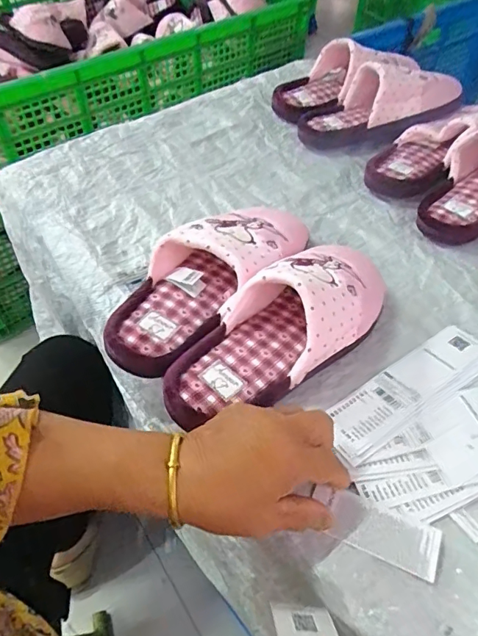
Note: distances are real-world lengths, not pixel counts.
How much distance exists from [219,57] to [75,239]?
28.28 inches

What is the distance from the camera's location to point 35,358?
583 mm

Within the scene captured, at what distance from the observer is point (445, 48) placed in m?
1.16

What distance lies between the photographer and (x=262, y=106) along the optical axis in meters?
0.75

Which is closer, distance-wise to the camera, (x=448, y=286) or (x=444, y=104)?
(x=448, y=286)

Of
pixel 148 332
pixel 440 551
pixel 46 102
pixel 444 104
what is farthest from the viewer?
pixel 46 102

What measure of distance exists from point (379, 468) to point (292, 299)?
178mm

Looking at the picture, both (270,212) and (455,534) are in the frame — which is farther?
(270,212)

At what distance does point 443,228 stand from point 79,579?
2.466 ft

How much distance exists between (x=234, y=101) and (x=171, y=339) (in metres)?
0.50

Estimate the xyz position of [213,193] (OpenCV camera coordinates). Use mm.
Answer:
(-33, -164, 613)

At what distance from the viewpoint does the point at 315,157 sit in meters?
0.67

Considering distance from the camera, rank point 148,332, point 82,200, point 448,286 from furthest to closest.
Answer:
point 82,200, point 448,286, point 148,332

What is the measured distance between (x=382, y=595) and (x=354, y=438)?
0.11m

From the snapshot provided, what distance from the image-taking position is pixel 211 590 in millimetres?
780

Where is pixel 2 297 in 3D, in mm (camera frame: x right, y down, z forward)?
(-512, -45, 1011)

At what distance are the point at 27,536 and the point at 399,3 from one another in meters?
2.46

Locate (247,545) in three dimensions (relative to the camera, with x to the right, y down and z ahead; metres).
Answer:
(0.008, 0.204, 0.420)

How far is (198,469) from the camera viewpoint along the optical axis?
30.2cm

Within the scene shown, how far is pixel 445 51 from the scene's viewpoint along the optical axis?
1.17 meters

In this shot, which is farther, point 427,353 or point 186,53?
point 186,53

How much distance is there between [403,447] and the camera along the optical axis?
1.267 feet

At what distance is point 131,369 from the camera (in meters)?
0.41
